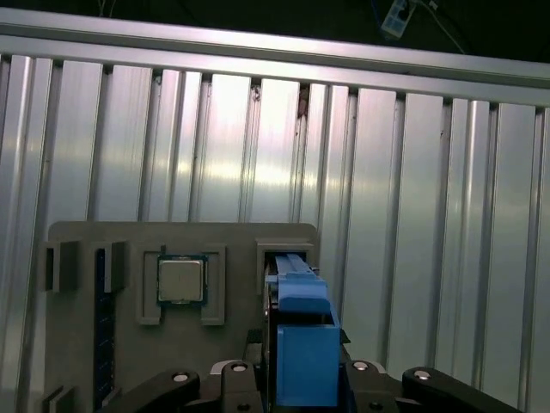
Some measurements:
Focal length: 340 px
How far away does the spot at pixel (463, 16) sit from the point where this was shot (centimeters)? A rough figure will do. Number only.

115

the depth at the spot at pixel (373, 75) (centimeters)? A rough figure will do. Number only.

28

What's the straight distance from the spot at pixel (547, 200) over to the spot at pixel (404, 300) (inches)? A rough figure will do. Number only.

6

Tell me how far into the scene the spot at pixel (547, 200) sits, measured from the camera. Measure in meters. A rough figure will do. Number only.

0.28

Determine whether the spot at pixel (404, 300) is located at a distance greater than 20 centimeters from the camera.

yes

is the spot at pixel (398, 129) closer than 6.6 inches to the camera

no

